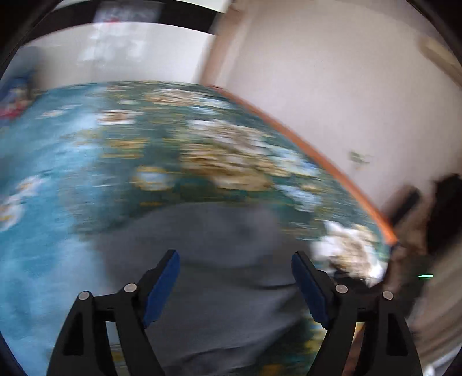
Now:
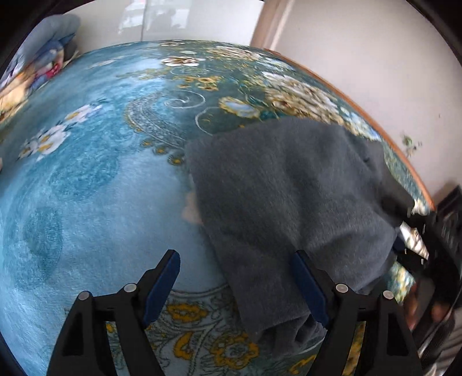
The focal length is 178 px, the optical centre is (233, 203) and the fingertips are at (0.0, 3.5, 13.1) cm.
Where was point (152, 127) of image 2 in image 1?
[78, 210]
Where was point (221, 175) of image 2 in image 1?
[122, 263]
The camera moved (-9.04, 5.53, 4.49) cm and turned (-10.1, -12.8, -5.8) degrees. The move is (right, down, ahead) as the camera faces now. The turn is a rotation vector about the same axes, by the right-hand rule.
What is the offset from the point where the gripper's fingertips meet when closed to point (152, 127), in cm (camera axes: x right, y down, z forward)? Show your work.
In image 1: (78, 210)
Lens distortion: too large to triangulate
Estimated depth ≈ 22.0 cm
Right of the camera ≈ -11.7 cm
Down from the camera ≈ -10.9 cm
From the fingertips = (right, down, depth) - fingertips = (-11.7, -10.9, 22.0) - (0.0, 3.5, 13.1) = (-11.7, -14.4, 8.9) cm
Between the fingers? no
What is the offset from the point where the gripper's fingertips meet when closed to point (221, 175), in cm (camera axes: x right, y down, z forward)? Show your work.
In image 1: (122, 263)
Lens distortion: too large to triangulate
Estimated depth ≈ 15.1 cm
Right of the camera = (x - centre x) × depth / focal length = (221 - 233) × 15.1 / 178 = -1.0 cm
Down from the camera = (y - centre y) × depth / focal length = (175 - 203) × 15.1 / 178 = -2.4 cm
From the fingertips = (right, down, depth) - fingertips = (-1.0, -2.4, 15.1) - (0.0, 3.5, 13.1) = (-1.0, -5.9, 2.0) cm
Between the fingers? no
